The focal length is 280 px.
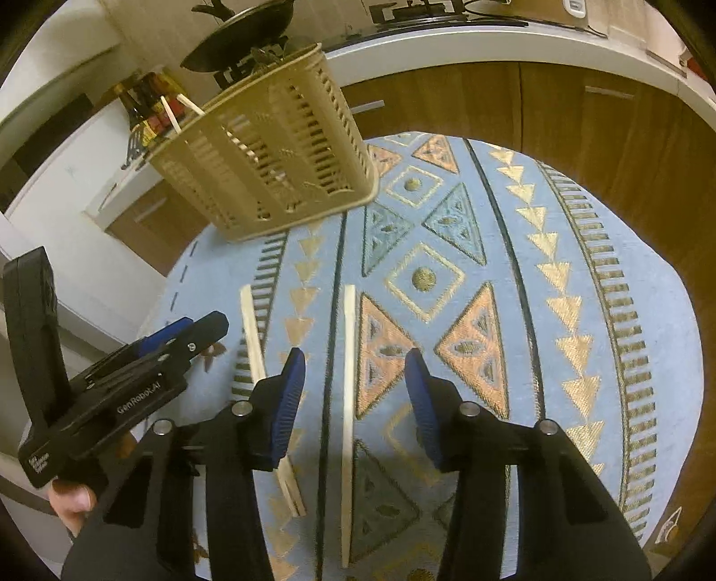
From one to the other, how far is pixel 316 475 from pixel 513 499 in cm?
11.9

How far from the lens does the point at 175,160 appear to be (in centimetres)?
18.5

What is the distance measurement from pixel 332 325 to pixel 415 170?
0.545 feet

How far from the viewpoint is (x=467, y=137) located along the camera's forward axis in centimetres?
38.2

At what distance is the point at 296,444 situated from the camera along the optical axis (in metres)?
0.158

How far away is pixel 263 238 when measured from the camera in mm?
277

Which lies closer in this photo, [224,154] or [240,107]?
[240,107]

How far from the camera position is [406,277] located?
7.53 inches

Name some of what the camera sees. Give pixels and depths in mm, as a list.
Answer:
- single chopstick [349,380]: 169 mm

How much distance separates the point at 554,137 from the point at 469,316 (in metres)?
0.453

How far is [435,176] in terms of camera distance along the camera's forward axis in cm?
22.9

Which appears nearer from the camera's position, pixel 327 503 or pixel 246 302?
pixel 327 503

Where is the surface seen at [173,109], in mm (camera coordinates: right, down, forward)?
(-606, -602, 610)

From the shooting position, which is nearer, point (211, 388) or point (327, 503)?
point (327, 503)

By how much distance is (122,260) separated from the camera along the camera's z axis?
1.854 ft

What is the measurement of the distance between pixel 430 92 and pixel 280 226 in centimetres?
29.7

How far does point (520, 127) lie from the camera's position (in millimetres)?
348

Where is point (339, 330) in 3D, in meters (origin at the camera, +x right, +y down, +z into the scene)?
(-0.012, 0.027, 0.190)
